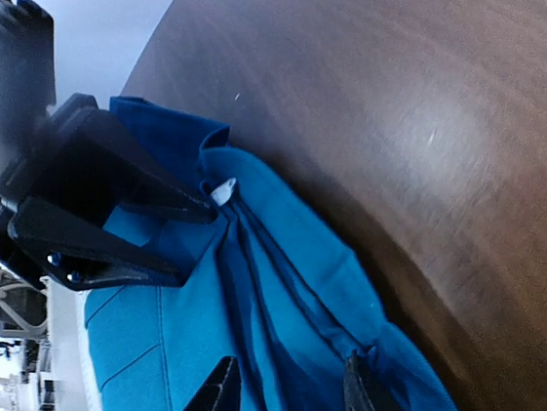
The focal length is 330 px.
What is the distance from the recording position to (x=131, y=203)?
16.8 cm

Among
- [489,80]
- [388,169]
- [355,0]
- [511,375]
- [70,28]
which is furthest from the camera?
[70,28]

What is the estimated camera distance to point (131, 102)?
0.178 m

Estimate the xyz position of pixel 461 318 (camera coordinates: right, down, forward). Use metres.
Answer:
(0.056, 0.035, 0.084)

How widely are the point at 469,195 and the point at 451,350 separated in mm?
48

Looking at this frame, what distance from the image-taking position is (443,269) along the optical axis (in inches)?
3.64

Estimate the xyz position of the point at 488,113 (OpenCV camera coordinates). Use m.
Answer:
(0.070, -0.030, 0.089)

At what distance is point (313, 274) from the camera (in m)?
0.118

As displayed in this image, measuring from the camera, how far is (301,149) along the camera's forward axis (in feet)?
0.495

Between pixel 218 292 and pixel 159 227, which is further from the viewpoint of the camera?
pixel 159 227

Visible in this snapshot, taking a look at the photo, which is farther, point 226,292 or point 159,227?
point 159,227

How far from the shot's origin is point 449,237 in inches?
3.67

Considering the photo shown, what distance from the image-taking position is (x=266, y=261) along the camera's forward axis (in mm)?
129

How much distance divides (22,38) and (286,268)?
12.9 centimetres

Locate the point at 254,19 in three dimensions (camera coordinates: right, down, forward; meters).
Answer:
(-0.015, -0.135, 0.214)

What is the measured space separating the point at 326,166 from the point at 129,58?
537mm

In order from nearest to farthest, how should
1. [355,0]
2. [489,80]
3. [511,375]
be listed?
[511,375], [489,80], [355,0]

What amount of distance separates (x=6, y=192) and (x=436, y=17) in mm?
202

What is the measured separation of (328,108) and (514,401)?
0.440 feet

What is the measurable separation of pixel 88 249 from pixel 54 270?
1.67 inches

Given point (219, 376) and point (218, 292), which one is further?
point (218, 292)

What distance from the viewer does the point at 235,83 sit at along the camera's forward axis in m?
0.211

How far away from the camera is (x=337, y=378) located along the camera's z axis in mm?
98
